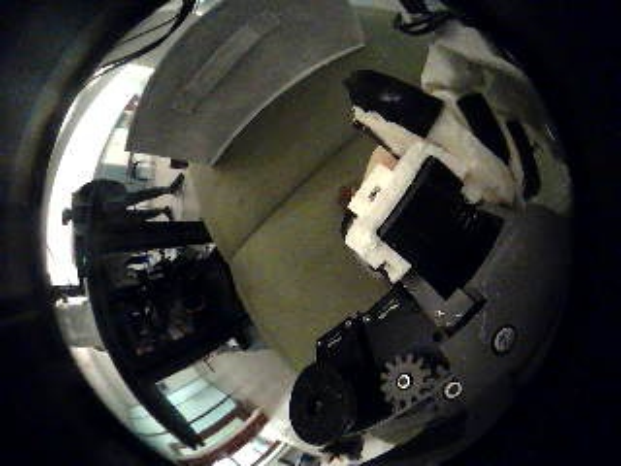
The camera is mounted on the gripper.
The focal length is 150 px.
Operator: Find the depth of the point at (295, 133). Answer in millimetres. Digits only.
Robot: 161
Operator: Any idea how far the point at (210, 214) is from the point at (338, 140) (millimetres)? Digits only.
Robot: 261
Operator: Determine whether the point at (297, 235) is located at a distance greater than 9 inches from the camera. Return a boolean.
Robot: false
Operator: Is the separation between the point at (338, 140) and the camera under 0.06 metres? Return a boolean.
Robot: false
